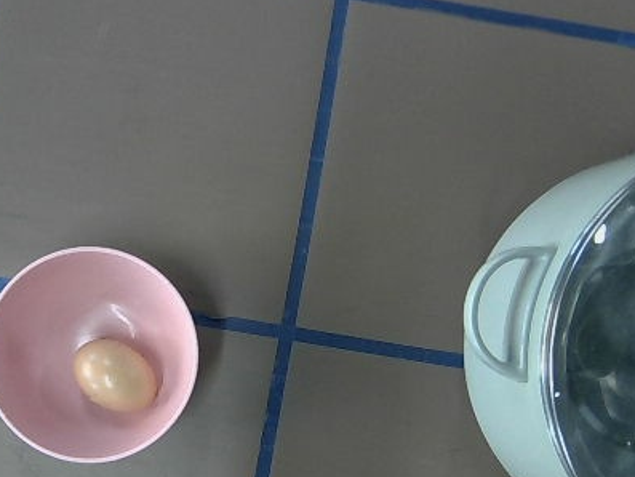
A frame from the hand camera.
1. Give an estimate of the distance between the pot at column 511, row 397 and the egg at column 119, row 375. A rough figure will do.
24 cm
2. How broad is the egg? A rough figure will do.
6 cm
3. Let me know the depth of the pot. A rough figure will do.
42 cm
